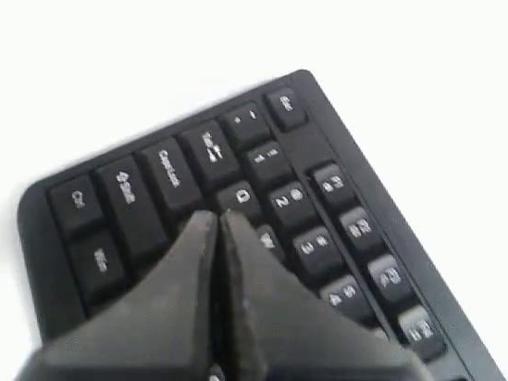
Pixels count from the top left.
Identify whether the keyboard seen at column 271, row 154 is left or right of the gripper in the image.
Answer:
Right.
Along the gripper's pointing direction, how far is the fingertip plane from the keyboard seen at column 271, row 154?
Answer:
2.7 inches.
